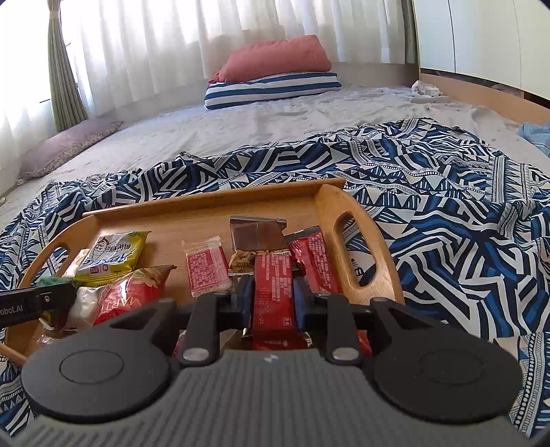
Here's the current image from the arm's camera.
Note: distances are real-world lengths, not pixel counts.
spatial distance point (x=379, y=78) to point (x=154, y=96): 1423 mm
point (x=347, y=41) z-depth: 1217 mm
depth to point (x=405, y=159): 362 mm
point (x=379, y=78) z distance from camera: 1337 mm
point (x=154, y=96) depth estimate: 1359 mm
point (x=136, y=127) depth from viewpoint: 1160 mm
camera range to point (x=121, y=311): 141 mm
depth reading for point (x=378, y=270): 161 mm
